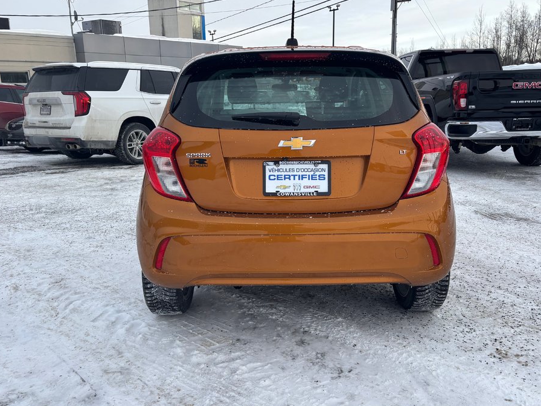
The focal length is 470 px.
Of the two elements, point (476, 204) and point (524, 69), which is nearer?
point (476, 204)

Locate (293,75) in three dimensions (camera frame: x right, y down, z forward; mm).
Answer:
(126, -688, 2568)

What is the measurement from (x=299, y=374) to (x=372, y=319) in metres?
0.77

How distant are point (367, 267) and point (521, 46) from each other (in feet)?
198

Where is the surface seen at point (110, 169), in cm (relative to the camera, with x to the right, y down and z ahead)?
(-304, -64, 902)

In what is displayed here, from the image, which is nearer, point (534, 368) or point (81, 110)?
point (534, 368)

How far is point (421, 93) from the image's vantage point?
26.1 feet

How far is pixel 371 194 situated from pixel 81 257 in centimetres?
272

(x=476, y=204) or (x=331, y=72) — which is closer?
(x=331, y=72)

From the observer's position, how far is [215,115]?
249 centimetres

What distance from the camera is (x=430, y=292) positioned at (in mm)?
2823

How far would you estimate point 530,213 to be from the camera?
17.3ft

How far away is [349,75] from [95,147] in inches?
290

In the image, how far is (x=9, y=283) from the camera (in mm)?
3464

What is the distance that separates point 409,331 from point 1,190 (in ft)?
21.6

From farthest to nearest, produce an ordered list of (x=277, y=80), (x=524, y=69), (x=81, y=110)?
1. (x=81, y=110)
2. (x=524, y=69)
3. (x=277, y=80)

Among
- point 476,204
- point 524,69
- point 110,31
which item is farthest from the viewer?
point 110,31

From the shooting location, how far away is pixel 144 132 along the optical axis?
31.4ft

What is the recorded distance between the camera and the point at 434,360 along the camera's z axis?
243 centimetres

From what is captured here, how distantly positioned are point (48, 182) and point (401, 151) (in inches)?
268

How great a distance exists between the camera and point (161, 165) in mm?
2484

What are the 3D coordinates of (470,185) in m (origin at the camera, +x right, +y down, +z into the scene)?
(2.94, -0.26, 6.92)

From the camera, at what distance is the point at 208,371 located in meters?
2.36
